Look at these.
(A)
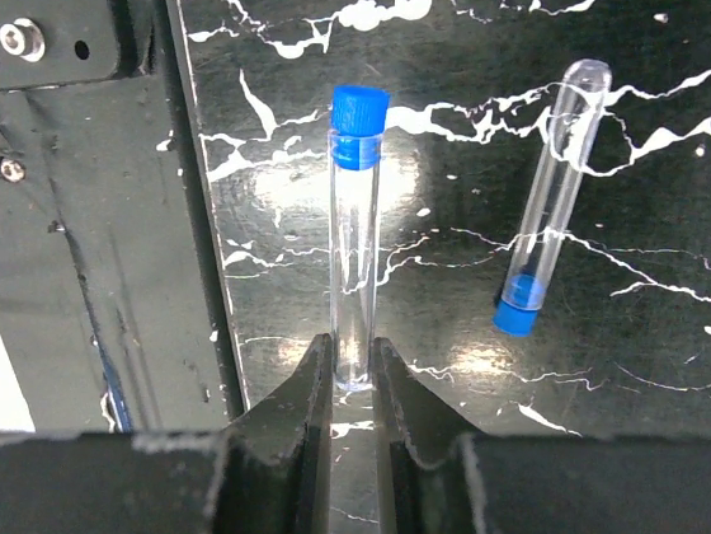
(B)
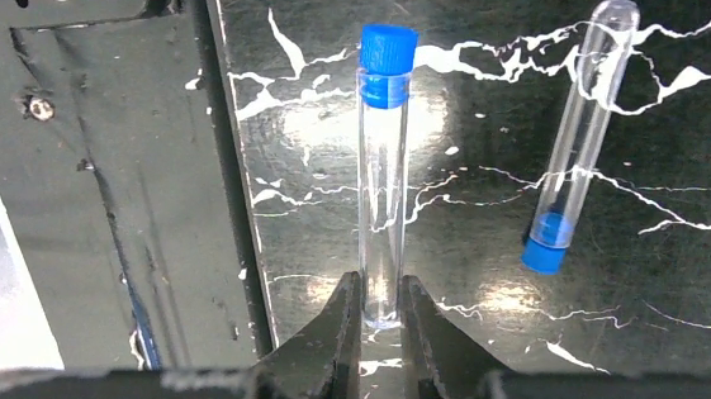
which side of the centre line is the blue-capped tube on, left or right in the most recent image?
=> right
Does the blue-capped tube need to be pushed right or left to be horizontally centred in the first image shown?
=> left
